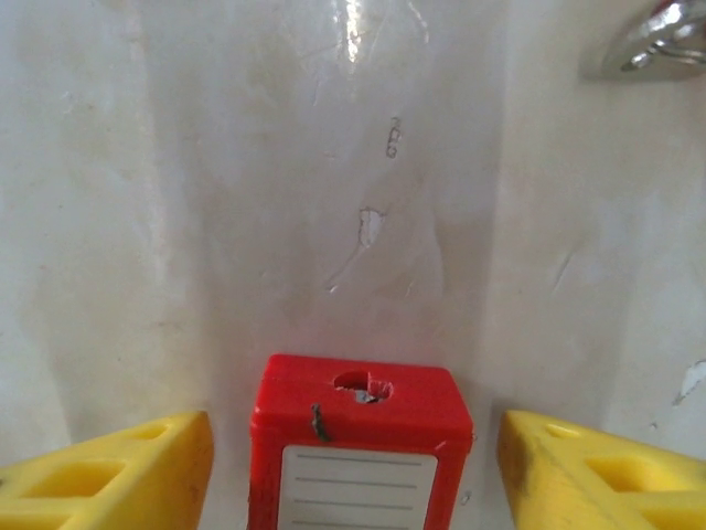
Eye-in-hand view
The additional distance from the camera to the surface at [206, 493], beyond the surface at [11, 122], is 25 mm.
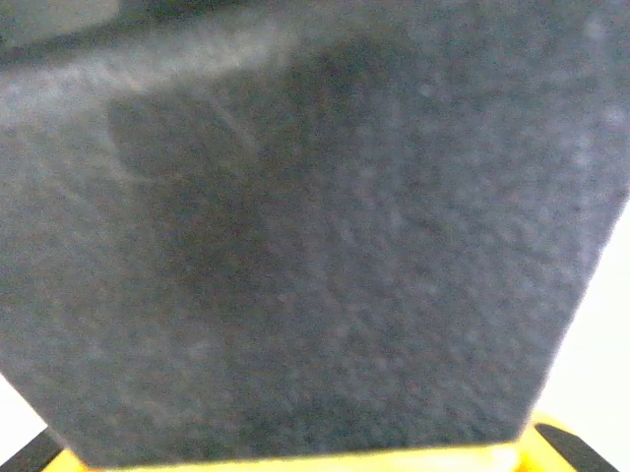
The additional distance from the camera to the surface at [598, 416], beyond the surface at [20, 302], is 149 mm.
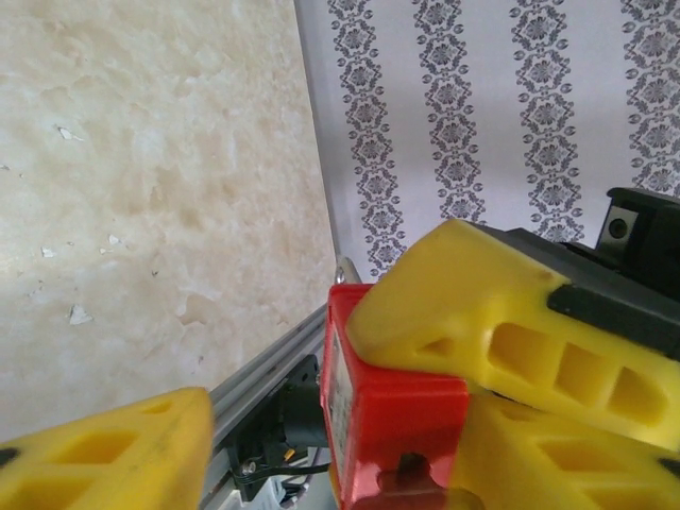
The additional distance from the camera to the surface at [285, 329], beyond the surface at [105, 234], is 223 mm.
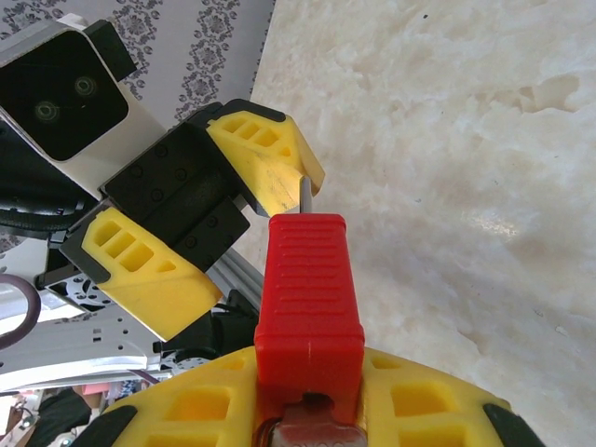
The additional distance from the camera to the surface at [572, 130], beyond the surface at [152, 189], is 72 mm.
